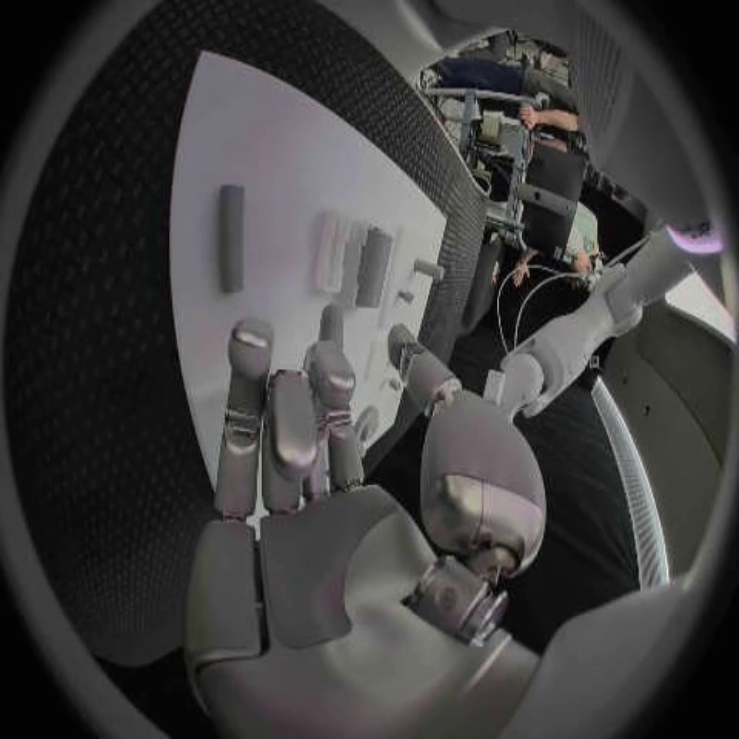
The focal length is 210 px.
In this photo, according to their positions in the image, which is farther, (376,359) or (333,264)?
(376,359)

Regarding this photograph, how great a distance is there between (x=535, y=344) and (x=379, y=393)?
0.324 metres

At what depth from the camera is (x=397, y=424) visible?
534 millimetres

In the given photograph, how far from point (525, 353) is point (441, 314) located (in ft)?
0.695

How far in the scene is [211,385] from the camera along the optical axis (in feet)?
0.417

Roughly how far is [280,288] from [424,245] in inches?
9.27

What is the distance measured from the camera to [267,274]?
0.439ft

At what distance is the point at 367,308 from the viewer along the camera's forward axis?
238 mm

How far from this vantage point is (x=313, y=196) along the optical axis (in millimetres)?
135

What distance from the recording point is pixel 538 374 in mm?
288

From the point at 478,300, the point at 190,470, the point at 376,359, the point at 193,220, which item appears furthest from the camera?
the point at 478,300

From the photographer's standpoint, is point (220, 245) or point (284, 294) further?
point (284, 294)

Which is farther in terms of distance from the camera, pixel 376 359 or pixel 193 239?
pixel 376 359

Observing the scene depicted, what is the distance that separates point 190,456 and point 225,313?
0.337 ft

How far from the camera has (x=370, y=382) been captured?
1.030 feet

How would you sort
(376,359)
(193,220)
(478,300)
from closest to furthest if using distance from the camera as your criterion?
(193,220), (376,359), (478,300)

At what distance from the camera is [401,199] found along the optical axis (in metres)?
0.210

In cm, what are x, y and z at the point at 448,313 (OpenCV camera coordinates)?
(23.6, -12.2, 53.8)

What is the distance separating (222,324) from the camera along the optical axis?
0.120 m

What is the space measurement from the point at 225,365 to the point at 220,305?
0.036 m

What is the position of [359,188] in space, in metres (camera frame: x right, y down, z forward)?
(-0.004, -0.132, 0.163)

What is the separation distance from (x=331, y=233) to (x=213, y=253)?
3.68 inches

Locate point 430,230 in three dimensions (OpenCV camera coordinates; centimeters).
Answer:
(10.5, -17.4, 28.8)
